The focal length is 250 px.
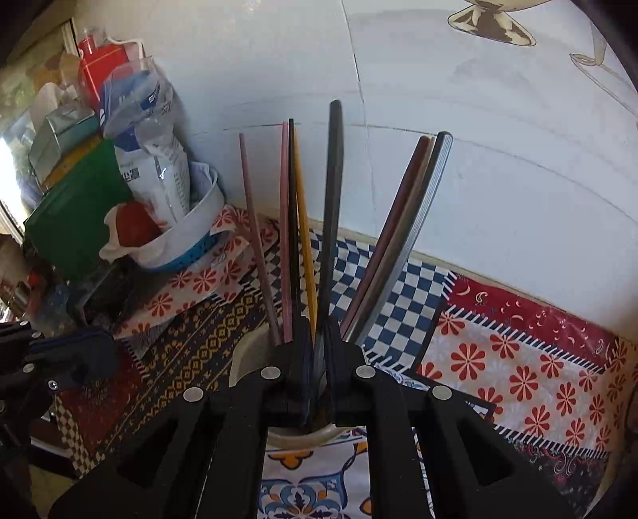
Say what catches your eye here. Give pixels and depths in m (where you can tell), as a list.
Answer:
- dark grey chopstick (333,200)
- cup (243,355): 0.159 m

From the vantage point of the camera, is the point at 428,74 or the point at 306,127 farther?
the point at 306,127

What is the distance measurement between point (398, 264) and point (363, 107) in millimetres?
133

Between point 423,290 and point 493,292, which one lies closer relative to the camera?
point 493,292

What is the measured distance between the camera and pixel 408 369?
0.209 m

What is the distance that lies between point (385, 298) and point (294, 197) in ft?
0.250

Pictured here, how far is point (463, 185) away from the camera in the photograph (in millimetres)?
159

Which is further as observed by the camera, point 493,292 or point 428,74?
point 493,292

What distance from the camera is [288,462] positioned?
0.173 m

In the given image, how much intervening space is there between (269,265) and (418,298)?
0.199 meters

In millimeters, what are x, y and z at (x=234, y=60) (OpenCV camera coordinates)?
(-80, -208, 180)

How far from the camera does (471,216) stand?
17.3 cm

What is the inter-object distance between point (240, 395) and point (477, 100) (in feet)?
0.652

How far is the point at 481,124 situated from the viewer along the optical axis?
4.58 inches

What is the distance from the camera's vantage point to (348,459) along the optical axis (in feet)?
0.544

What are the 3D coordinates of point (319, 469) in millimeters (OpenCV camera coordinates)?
(7, 184, 164)

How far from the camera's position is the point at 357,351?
0.093 m

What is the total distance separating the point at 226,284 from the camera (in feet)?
1.096
